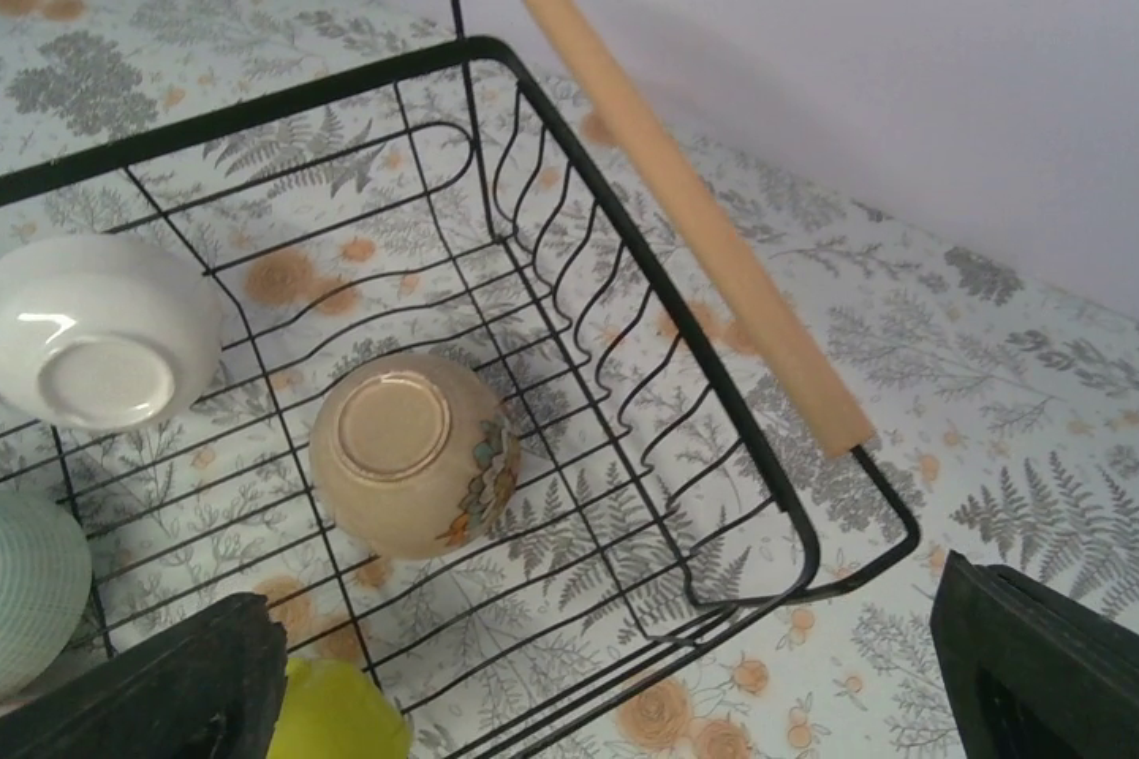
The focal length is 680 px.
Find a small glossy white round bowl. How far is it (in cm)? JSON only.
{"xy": [98, 309], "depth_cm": 31.9}
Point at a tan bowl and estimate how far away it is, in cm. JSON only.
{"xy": [415, 443], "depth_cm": 33.0}
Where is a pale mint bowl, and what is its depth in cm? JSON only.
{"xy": [5, 557], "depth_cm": 32.0}
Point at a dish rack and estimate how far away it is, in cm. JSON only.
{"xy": [657, 497], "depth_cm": 41.3}
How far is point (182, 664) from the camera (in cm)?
7.2
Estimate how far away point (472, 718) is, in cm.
36.0
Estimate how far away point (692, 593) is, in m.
0.386
